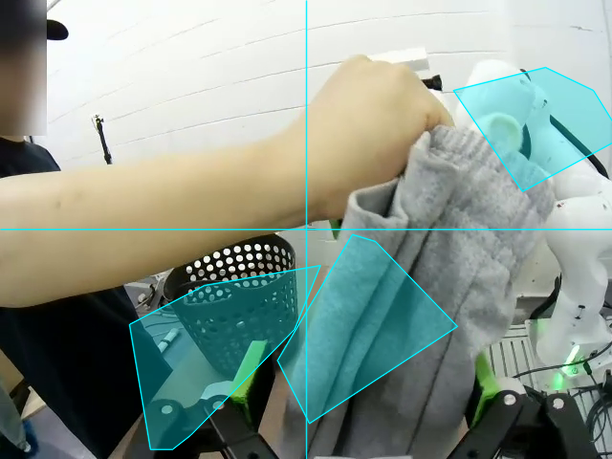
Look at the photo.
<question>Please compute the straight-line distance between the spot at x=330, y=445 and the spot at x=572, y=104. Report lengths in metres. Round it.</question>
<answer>2.0m</answer>
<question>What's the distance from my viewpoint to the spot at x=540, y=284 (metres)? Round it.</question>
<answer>1.7m</answer>
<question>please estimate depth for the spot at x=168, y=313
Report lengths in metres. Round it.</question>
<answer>2.2m</answer>
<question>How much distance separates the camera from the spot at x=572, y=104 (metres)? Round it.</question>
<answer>1.3m</answer>
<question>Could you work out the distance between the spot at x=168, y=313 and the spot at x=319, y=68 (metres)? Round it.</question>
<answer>1.8m</answer>
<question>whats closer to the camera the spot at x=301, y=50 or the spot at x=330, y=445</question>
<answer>the spot at x=330, y=445</answer>
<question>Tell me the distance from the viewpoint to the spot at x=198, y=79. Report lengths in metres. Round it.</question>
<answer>1.8m</answer>
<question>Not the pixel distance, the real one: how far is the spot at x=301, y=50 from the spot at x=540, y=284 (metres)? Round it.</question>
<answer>1.9m</answer>
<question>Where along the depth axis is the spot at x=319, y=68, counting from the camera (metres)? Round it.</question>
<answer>1.6m</answer>
